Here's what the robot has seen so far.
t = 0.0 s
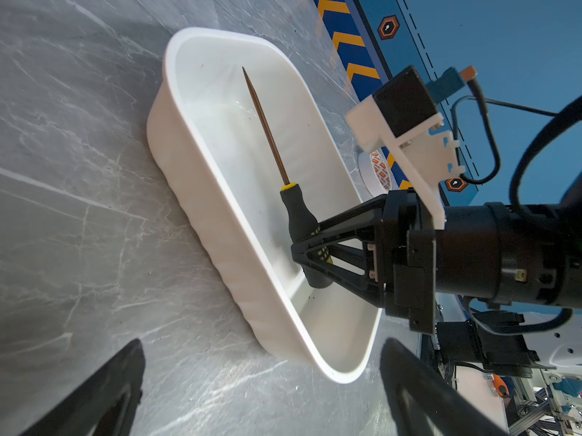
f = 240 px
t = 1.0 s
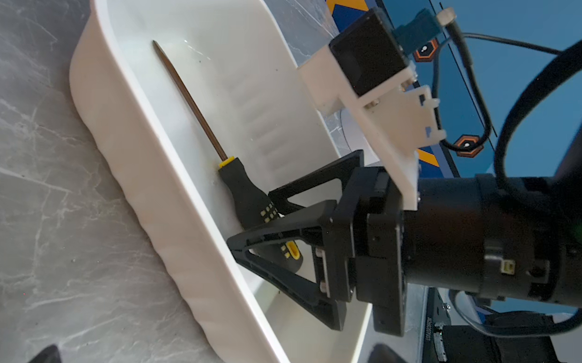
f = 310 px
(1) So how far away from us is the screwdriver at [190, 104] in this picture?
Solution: about 23.1 cm
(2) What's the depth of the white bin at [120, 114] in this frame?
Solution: about 13.3 cm
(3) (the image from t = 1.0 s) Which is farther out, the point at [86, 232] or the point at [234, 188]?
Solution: the point at [234, 188]
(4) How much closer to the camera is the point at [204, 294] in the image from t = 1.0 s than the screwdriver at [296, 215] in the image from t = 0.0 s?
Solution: 6.2 cm
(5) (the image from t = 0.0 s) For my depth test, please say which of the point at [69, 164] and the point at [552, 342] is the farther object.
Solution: the point at [552, 342]
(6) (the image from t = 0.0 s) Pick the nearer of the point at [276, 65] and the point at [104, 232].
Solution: the point at [104, 232]
